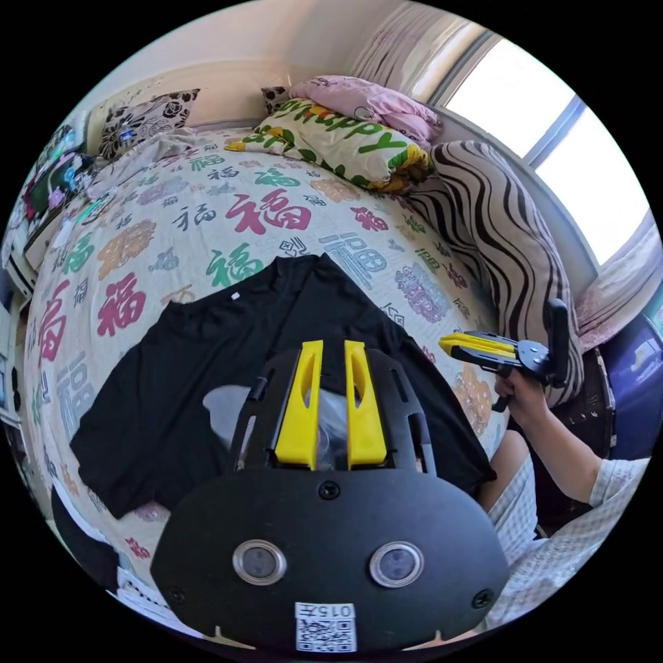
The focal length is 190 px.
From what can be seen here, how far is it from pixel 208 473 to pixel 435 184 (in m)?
1.301

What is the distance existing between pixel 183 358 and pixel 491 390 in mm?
805

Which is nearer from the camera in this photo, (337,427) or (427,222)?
(337,427)

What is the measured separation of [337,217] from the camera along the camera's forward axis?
21.88 inches

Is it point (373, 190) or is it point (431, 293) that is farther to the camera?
point (373, 190)

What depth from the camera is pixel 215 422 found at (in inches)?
10.05

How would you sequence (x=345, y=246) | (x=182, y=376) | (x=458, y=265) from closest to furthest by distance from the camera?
1. (x=182, y=376)
2. (x=345, y=246)
3. (x=458, y=265)

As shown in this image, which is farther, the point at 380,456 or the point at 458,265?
the point at 458,265

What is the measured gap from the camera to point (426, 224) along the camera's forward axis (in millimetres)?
812

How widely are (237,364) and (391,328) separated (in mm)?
313

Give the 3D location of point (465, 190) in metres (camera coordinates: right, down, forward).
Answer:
(0.499, -0.565, 0.510)

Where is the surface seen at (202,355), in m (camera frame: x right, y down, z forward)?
(-0.222, 0.028, 0.282)

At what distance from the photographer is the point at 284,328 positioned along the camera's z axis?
0.343 m

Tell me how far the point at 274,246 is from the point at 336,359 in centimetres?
30.5

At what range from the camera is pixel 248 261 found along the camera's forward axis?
15.08 inches

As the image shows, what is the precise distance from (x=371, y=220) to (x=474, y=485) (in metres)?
0.899

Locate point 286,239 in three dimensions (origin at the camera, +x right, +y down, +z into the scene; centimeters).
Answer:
(-12.1, -25.1, 44.5)

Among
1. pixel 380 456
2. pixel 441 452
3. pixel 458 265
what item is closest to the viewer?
pixel 380 456

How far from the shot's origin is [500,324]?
568mm

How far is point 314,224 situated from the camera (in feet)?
1.650

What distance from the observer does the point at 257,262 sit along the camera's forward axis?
0.390 meters

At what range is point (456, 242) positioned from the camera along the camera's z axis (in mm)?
752

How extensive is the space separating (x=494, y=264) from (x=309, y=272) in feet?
2.101
